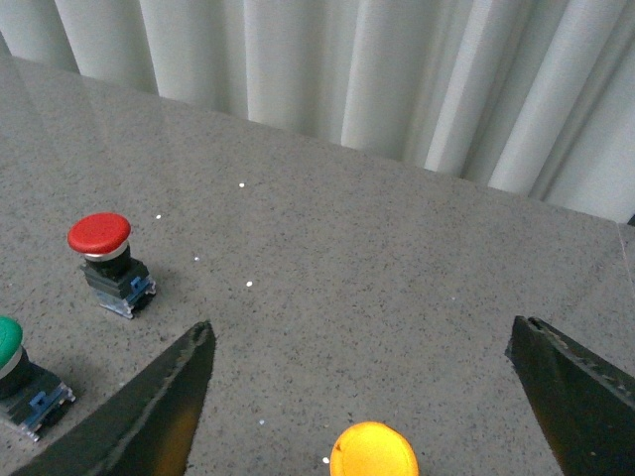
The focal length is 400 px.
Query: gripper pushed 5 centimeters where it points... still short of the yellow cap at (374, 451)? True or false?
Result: False.
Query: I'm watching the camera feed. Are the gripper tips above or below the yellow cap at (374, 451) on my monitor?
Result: Above.
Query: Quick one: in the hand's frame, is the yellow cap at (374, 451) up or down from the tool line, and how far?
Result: 9.9 centimeters down.
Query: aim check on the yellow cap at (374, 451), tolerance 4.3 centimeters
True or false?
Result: False.
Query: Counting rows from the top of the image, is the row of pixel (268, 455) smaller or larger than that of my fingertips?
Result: Larger.
